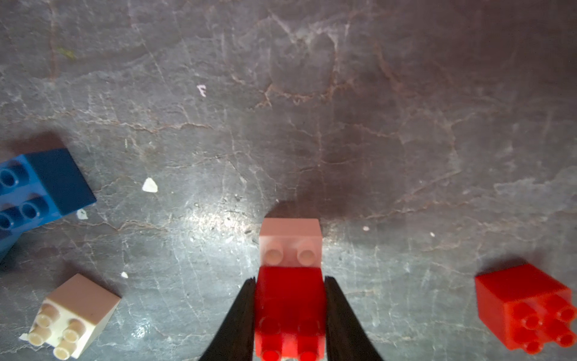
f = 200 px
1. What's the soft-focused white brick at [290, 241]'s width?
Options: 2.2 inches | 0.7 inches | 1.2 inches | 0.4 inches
1.2 inches
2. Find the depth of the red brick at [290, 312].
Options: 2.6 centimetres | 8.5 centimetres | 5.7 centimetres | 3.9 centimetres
8.5 centimetres
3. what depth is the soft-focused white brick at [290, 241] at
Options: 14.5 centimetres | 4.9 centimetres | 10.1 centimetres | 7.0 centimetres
10.1 centimetres
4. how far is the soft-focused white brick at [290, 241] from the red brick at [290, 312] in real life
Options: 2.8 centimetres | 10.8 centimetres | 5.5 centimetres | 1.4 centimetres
2.8 centimetres
